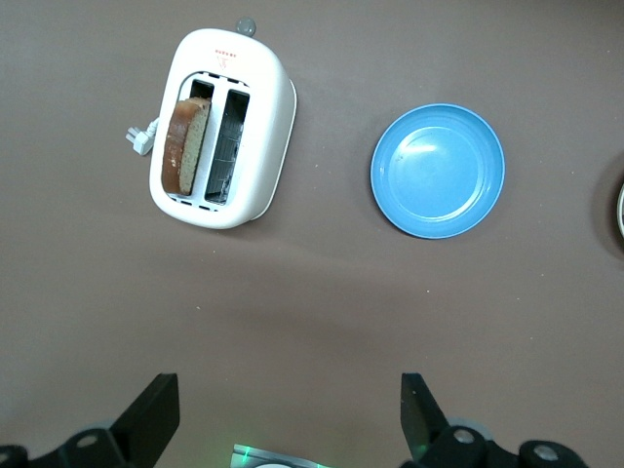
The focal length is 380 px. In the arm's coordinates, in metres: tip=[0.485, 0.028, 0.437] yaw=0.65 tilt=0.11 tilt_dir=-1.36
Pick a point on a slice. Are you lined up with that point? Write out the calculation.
Slice: at (187, 126)
Where the gripper would land: (321, 224)
Gap right in the image ≈ -0.125 m
Gap up in the image ≈ 0.133 m
Image right, in the arm's axes = (cos(yaw), sin(yaw)) = (cos(0.65), sin(0.65)) = (0.796, 0.605)
Image up, in the arm's axes = (-sin(yaw), cos(yaw)) = (-0.605, 0.796)
Move = gap right × image right + gap up × image up = -0.125 × (0.796, 0.605) + 0.133 × (-0.605, 0.796) = (-0.180, 0.030) m
Goal = tip + move = (0.485, 0.028) + (-0.180, 0.030) = (0.305, 0.058) m
Length of the move = √((-0.180)² + 0.030²) = 0.182 m
Lined up (within 0.02 m)? 0.182 ≥ 0.02, so no
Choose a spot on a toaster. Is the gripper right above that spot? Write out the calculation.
Toaster: at (224, 67)
Where the gripper would land: (321, 224)
Gap right in the image ≈ -0.099 m
Gap up in the image ≈ 0.199 m
Image right, in the arm's axes = (cos(yaw), sin(yaw)) = (cos(0.65), sin(0.65)) = (0.796, 0.605)
Image up, in the arm's axes = (-sin(yaw), cos(yaw)) = (-0.605, 0.796)
Move = gap right × image right + gap up × image up = -0.099 × (0.796, 0.605) + 0.199 × (-0.605, 0.796) = (-0.199, 0.099) m
Goal = tip + move = (0.485, 0.028) + (-0.199, 0.099) = (0.286, 0.127) m
Length of the move = √((-0.199)² + 0.099²) = 0.222 m
Lined up (within 0.02 m)? 0.222 ≥ 0.02, so no
